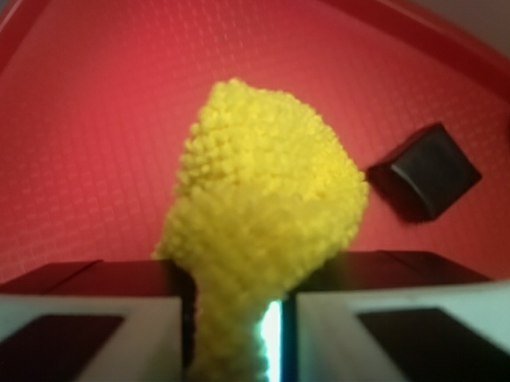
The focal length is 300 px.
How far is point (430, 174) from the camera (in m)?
0.17
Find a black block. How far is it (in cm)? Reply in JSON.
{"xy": [425, 170], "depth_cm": 17.3}
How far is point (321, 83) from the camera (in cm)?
20.3
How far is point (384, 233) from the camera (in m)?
0.19
